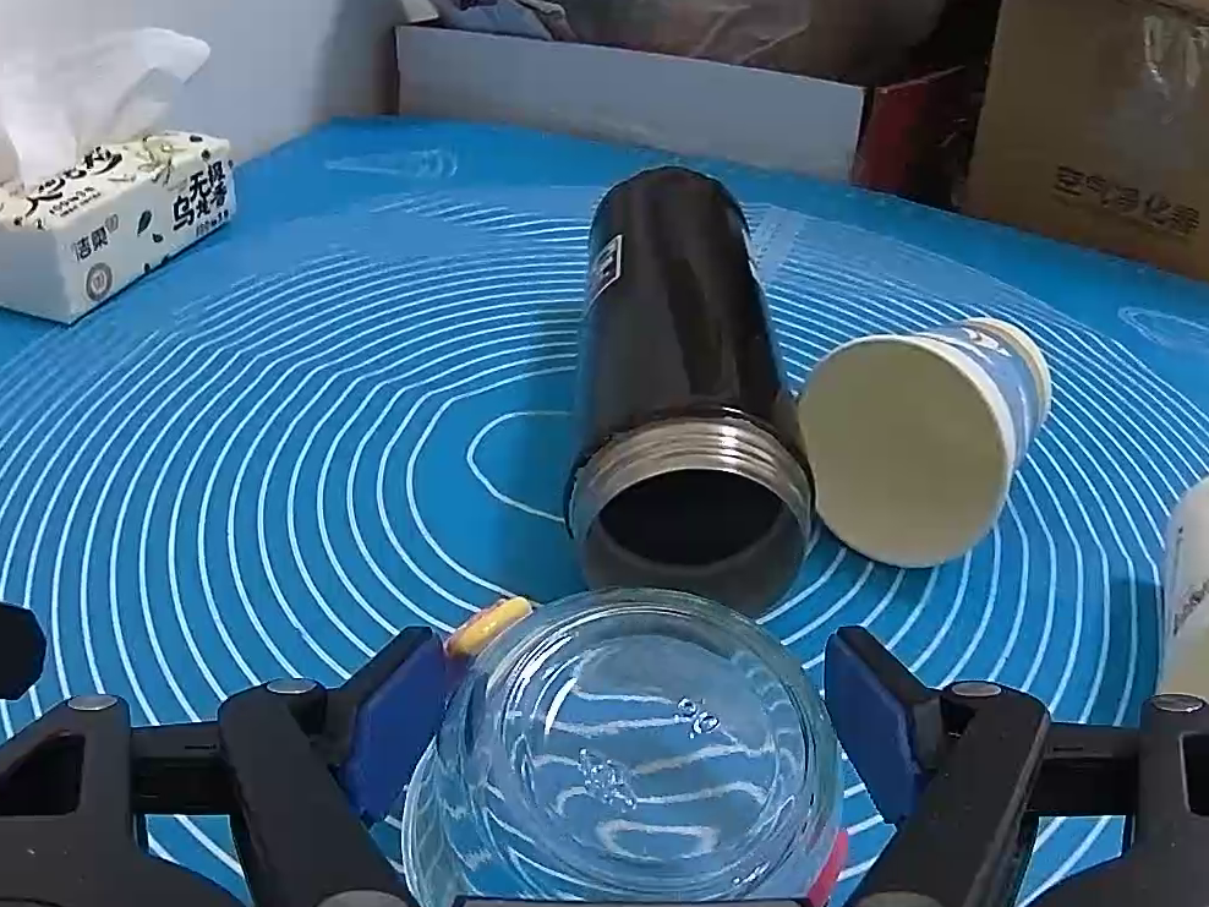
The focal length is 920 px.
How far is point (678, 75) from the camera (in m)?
0.567
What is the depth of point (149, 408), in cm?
31.4
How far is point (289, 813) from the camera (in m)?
0.069
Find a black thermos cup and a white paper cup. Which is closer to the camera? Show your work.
Black thermos cup: at (687, 482), depth ≈ 22.2 cm
White paper cup: at (918, 426), depth ≈ 25.1 cm
Compare the depths: 22.2 < 25.1
Closer: black thermos cup
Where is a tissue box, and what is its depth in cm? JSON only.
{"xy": [47, 250], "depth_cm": 33.8}
